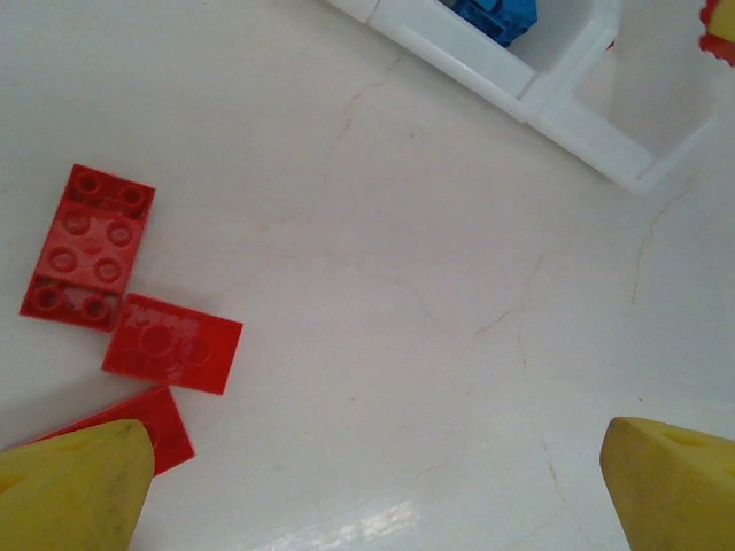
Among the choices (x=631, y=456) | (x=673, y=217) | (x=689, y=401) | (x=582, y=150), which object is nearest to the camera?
(x=631, y=456)

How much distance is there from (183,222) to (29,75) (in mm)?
88

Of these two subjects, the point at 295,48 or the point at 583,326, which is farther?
the point at 583,326

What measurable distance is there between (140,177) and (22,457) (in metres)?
0.162

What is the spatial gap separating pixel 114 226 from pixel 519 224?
247 millimetres

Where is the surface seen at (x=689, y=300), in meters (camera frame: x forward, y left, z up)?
(0.395, -0.284, -0.022)

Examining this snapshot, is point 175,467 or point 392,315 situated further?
point 392,315

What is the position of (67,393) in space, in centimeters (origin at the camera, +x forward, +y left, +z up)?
(18.4, 12.4, -4.9)

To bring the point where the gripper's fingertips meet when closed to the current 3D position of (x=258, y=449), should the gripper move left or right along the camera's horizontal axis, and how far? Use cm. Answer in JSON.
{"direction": "left", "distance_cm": 5.4}

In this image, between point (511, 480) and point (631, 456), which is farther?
point (511, 480)

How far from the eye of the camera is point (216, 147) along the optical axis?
22.7 centimetres

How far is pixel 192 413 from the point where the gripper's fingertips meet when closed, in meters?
0.140

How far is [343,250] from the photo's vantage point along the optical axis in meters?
0.250

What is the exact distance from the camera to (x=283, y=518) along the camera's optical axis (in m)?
0.215

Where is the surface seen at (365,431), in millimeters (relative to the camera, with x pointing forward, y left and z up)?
(241, 1, -83)

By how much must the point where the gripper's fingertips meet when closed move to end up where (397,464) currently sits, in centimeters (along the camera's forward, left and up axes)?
(15.2, -1.5, -6.9)

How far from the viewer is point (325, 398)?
23.3 cm

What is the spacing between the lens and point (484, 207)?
0.302 meters

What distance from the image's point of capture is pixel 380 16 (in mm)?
245

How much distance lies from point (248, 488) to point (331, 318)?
9.0cm

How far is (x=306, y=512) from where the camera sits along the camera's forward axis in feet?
0.722

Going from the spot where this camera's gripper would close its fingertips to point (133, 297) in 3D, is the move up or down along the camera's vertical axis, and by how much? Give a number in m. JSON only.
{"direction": "up", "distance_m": 0.026}

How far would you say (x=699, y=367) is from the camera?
387 mm

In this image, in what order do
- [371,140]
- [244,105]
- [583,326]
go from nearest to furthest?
1. [244,105]
2. [371,140]
3. [583,326]

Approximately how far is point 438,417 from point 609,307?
0.176 metres

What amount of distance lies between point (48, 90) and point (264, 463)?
19.5 cm

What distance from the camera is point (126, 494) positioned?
87 millimetres
